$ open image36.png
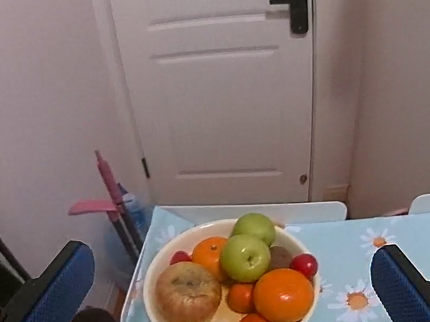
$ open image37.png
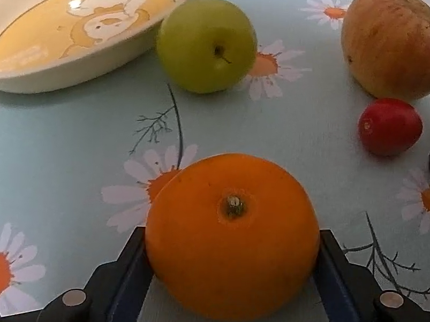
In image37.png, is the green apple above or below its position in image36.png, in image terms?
above
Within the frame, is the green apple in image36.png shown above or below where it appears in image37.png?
below
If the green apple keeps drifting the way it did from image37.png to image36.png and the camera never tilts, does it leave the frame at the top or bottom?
bottom
